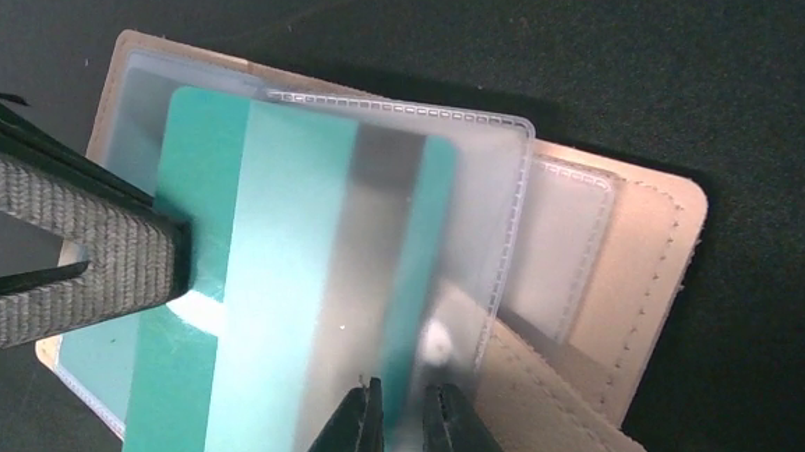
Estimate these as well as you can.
Q1. Project the fingertip-to-teal credit card @ (x=271, y=268) vector onto the approach axis: how long is it?
A1. About 15 mm

Q2. Which way is the tan leather @ (x=632, y=295), left or right of the gripper jaws?
A2. Right

Q3. Tell me how to nudge the arm so it's aiming right at the teal credit card @ (x=271, y=268).
A3. Left: 25 mm, up: 21 mm

Q4. Need the vertical delta between the gripper's pointing axis and the tan leather @ (x=632, y=295) in end-effector coordinates.
A4. Up: 25 mm

